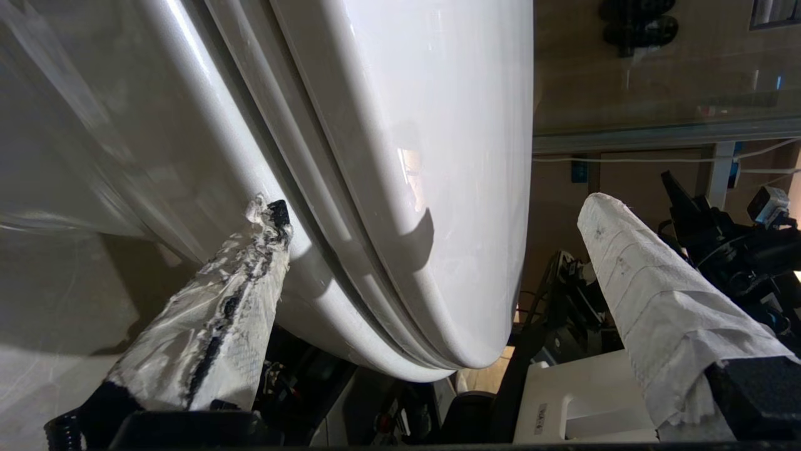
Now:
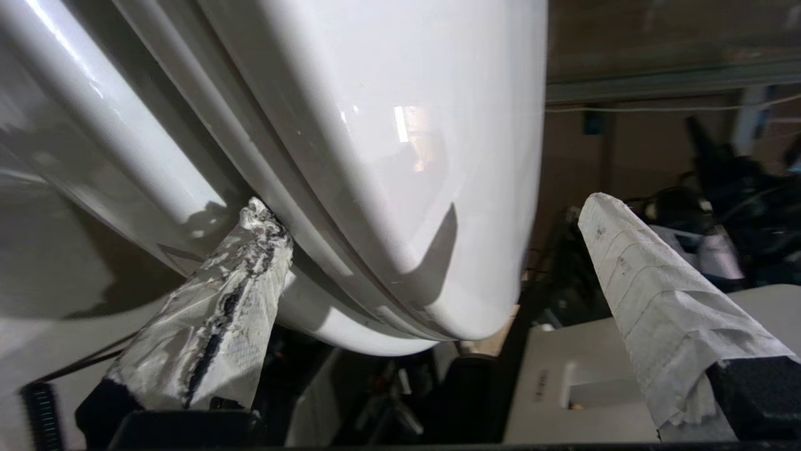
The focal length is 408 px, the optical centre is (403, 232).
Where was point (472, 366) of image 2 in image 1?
[472, 403]
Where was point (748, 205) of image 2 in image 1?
[723, 251]
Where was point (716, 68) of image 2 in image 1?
[689, 124]
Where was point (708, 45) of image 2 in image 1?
[680, 103]
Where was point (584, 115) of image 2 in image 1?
[571, 164]
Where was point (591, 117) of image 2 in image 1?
[577, 166]
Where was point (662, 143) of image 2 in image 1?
[645, 191]
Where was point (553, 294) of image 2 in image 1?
[548, 333]
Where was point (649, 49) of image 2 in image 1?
[628, 106]
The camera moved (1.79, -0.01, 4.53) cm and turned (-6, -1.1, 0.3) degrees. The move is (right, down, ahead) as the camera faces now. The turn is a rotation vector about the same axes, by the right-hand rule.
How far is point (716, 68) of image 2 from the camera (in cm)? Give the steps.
In image 1: (689, 124)
Lens distortion: small
Corrected for the turn = (689, 124) rotated by (6, 1.1, -0.3) degrees = (710, 73)
Disparity in x = 710 - 716 = -6 px, too small to triangulate
Estimated depth ≈ 117.4 cm
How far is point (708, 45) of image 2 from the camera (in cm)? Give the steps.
In image 1: (680, 103)
Lens distortion: small
Corrected for the turn = (680, 103) rotated by (6, 1.1, -0.3) degrees = (702, 50)
Disparity in x = 702 - 708 = -6 px, too small to triangulate
Estimated depth ≈ 121.4 cm
